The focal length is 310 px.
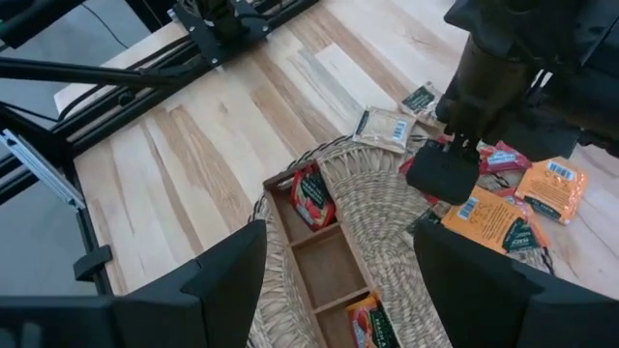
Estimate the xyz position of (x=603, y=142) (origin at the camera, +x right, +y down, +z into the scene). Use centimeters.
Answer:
(20.0, -2.3, 21.2)

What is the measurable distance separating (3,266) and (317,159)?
156.3cm

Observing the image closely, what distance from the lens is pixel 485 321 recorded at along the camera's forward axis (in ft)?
0.23

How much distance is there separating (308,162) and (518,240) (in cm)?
26.0

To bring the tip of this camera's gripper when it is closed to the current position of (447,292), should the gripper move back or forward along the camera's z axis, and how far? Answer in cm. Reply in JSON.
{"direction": "back", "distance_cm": 2.4}

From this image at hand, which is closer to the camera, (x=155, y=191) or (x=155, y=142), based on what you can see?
(x=155, y=191)

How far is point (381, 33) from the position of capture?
0.53 m

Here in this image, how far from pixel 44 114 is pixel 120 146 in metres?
0.18

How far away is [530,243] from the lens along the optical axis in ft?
1.17

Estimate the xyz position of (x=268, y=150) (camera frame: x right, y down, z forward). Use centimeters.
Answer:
(-6.5, -3.9, 48.3)

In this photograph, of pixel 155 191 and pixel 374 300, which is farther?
pixel 155 191

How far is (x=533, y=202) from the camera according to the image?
37.4 cm

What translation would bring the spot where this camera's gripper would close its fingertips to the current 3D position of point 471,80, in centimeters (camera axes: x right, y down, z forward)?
(11.7, -9.4, 13.8)

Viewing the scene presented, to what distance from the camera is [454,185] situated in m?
0.30

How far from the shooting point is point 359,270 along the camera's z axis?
0.38 meters

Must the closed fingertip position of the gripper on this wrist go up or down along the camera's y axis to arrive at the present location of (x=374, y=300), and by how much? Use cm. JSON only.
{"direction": "down", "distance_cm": 10.1}

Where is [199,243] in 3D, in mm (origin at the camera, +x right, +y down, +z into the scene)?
(-158, 96, 446)

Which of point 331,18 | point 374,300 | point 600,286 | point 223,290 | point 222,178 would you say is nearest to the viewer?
point 223,290

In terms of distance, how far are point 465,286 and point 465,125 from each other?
0.25 metres

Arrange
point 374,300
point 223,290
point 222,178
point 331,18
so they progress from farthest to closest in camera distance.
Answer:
point 331,18 → point 222,178 → point 374,300 → point 223,290

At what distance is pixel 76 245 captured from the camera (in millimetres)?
489

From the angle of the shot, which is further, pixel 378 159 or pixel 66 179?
pixel 66 179

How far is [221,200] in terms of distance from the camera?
0.47 meters

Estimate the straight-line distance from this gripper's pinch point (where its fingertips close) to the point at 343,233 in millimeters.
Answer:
254

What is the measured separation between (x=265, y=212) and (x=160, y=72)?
31.5 centimetres

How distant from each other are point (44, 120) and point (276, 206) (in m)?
0.50

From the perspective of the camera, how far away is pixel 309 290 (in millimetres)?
367
